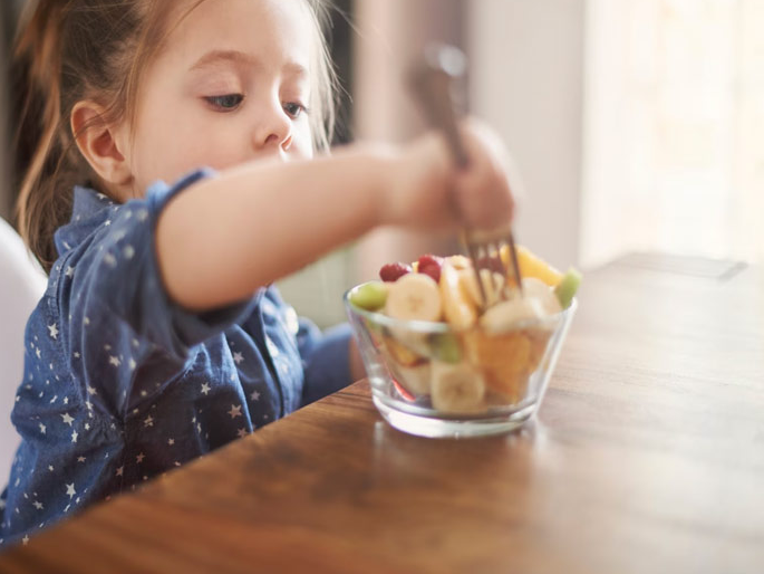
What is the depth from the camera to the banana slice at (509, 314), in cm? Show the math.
Opposite edges: (480, 321), (543, 306)
True size across the line of sight ≈ 4.0 cm
Apparent size = √((543 − 480)² + (321 − 306)²) = 65 px
Focal length ≈ 830 px
Depth = focal length × true size / apparent size = 830 × 4.0 / 65 = 51.1 cm
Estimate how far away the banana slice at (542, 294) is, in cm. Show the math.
Opposite edges: (523, 278), (561, 311)
True size across the line of sight ≈ 3.4 cm
Apparent size = √((561 − 523)² + (311 − 278)²) = 50 px
Depth = focal length × true size / apparent size = 830 × 3.4 / 50 = 56.4 cm
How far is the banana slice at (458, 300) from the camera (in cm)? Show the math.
Opposite edges: (443, 261), (473, 324)
True size across the line of sight ≈ 4.4 cm
Apparent size = √((473 − 443)² + (324 − 261)²) = 70 px
Depth = focal length × true size / apparent size = 830 × 4.4 / 70 = 52.2 cm
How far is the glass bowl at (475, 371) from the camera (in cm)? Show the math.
Opposite edges: (344, 298), (575, 312)
True size across the line of sight ≈ 15.0 cm
Apparent size = √((575 − 344)² + (312 − 298)²) = 231 px
Depth = focal length × true size / apparent size = 830 × 15.0 / 231 = 53.9 cm
